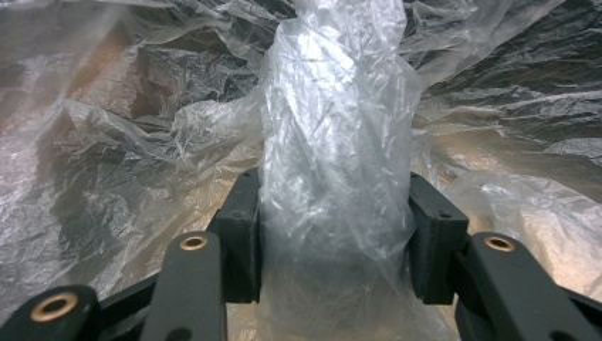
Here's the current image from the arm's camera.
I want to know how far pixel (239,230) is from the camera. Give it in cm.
about 7.2 cm
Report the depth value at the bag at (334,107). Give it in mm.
about 76 mm
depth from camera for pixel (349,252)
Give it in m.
about 0.075 m
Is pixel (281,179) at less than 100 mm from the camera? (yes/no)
yes
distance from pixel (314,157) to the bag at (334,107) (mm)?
about 13 mm
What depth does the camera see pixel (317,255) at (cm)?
about 7.6 cm
